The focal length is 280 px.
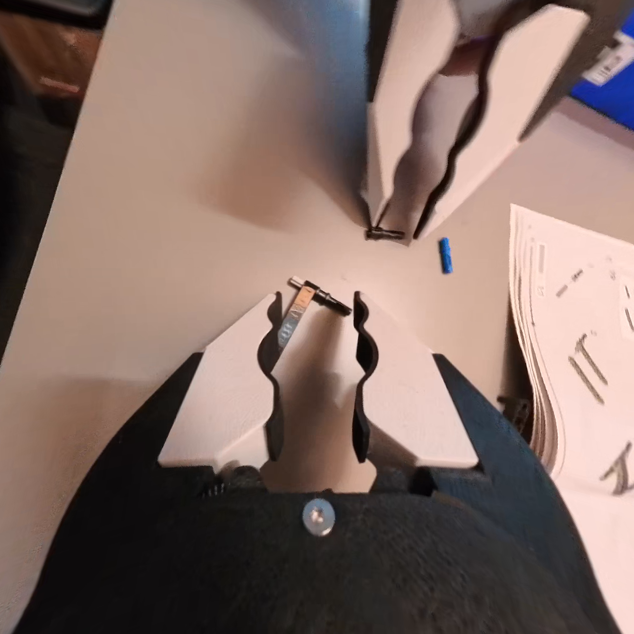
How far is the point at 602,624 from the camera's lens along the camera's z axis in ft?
0.134

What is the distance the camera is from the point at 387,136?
0.140 metres

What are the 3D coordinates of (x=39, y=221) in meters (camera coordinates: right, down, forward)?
(-0.139, -0.048, 0.143)

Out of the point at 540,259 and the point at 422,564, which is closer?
the point at 422,564

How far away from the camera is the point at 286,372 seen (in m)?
0.154

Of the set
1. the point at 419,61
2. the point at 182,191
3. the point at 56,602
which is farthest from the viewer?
the point at 182,191

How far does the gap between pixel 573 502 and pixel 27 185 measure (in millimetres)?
362

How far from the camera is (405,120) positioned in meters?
0.135

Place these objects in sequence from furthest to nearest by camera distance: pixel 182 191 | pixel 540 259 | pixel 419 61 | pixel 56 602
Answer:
1. pixel 540 259
2. pixel 182 191
3. pixel 419 61
4. pixel 56 602

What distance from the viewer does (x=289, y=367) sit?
0.155m

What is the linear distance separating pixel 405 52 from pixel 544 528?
165 millimetres

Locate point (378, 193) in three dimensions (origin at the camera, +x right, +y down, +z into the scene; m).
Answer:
(0.035, -0.070, 0.161)

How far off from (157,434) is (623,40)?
0.372 m

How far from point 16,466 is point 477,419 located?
7.10 inches

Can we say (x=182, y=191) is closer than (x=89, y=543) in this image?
No

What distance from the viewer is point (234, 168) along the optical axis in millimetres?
168

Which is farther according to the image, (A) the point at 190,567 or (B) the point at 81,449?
(B) the point at 81,449

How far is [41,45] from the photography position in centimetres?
55.3

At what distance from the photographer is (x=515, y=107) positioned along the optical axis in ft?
0.408

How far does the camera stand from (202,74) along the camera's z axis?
0.568ft

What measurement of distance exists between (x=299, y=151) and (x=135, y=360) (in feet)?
0.504

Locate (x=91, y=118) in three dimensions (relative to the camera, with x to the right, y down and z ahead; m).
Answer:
(-0.121, -0.106, 0.153)

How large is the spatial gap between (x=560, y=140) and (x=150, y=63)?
1.019 ft
